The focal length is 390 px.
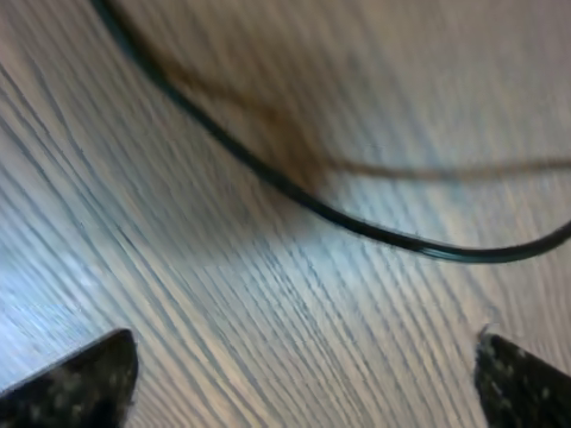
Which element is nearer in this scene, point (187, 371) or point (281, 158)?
point (281, 158)

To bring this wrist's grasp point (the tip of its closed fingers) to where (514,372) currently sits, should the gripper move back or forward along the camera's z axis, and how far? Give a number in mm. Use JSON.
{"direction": "back", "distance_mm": 21}

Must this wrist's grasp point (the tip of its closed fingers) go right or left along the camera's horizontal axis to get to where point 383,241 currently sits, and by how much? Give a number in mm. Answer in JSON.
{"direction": "right", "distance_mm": 37}

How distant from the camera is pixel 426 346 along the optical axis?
184 millimetres

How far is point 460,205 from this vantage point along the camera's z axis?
0.539 ft

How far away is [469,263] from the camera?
0.17 m

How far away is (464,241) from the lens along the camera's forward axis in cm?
17.0

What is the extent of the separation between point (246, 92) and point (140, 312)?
0.325 feet

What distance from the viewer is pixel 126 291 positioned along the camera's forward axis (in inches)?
6.33

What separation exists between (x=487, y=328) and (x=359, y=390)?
0.07 metres

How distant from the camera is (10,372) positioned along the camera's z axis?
0.17 meters

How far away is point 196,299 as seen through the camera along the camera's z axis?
165 millimetres

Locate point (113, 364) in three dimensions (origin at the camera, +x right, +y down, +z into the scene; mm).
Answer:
(-38, 33, 87)

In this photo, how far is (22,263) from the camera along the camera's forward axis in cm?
15.3

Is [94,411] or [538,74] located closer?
[94,411]

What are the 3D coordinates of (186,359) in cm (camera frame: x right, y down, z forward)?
(-4.3, 6.4, 17.3)

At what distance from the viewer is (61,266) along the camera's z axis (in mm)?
155

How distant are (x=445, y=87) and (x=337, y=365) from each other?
0.434 ft

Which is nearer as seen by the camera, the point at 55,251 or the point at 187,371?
the point at 55,251

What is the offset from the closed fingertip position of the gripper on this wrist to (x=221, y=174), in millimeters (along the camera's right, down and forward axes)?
(-29, -49, 55)

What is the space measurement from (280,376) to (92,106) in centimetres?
13.7

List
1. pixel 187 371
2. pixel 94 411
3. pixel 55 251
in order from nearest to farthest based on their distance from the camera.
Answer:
pixel 94 411
pixel 55 251
pixel 187 371

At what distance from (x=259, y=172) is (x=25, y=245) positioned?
9.2 cm

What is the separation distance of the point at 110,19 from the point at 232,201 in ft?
0.24

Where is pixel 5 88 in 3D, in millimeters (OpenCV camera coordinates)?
(-94, -42, 135)

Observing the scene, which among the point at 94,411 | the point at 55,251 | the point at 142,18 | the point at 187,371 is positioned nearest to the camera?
the point at 94,411

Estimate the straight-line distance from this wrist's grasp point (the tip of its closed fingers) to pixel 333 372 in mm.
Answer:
99
